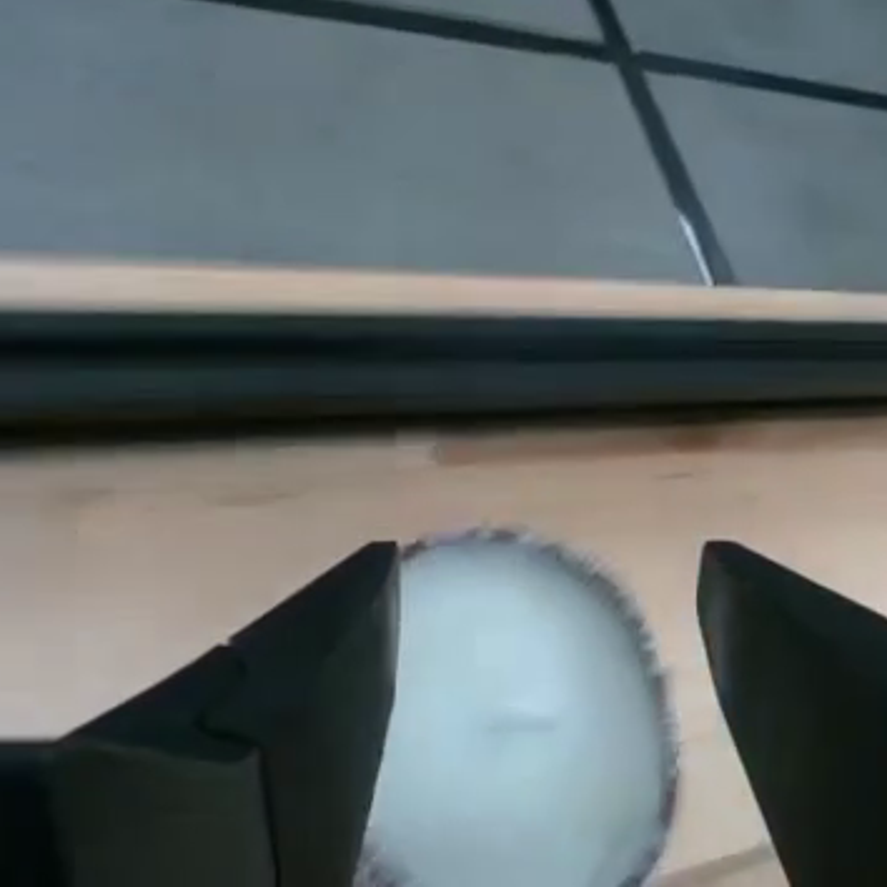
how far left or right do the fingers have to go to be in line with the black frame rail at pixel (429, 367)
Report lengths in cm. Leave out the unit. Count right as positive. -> -2.2
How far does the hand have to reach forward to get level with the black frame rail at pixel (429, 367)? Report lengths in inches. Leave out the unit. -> 3.0
